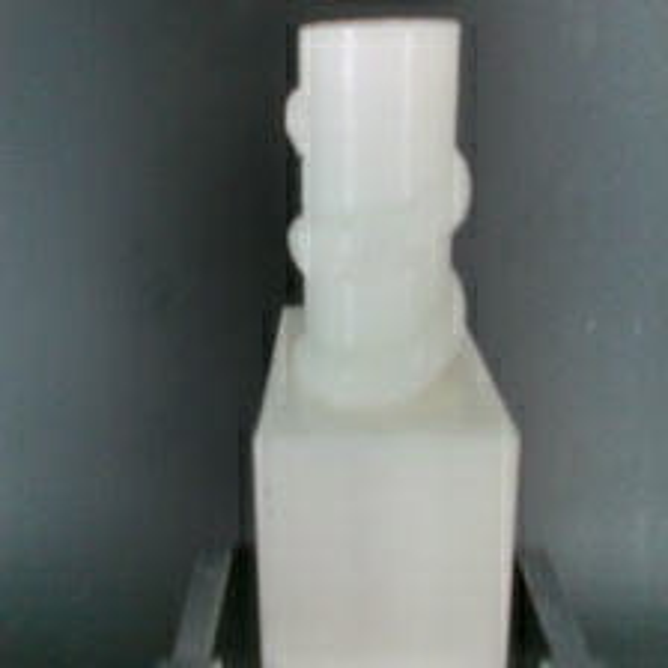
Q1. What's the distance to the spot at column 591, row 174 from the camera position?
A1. The spot at column 591, row 174 sits about 4 inches away.

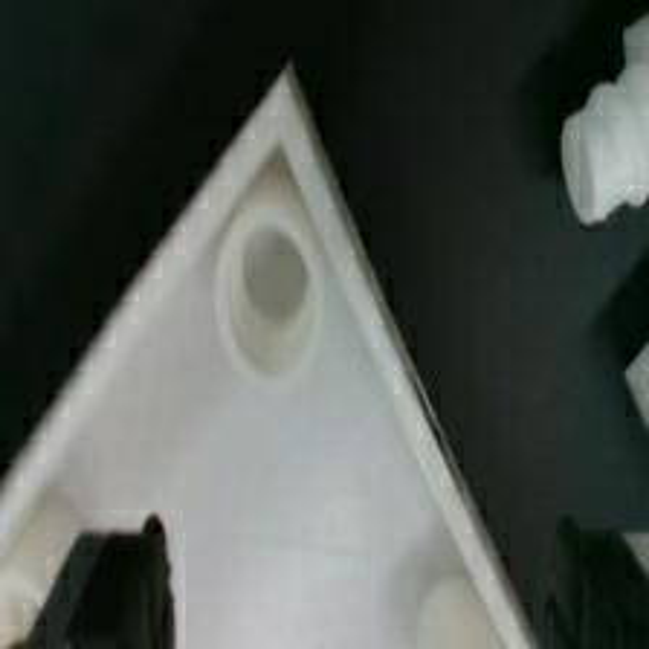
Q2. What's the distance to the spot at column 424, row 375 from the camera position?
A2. The spot at column 424, row 375 sits about 7 inches away.

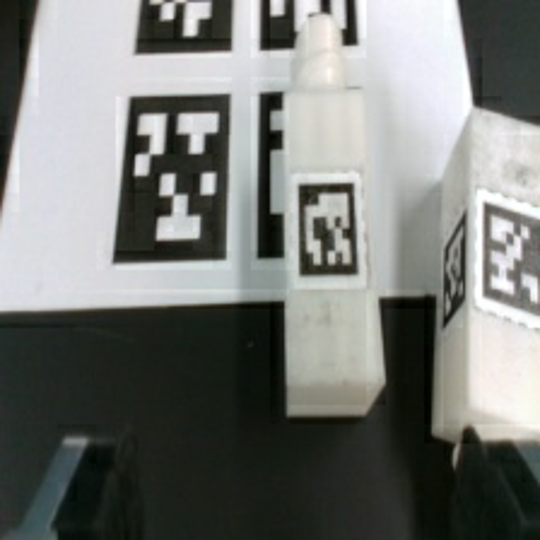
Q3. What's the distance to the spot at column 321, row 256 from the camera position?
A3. The spot at column 321, row 256 sits about 5 inches away.

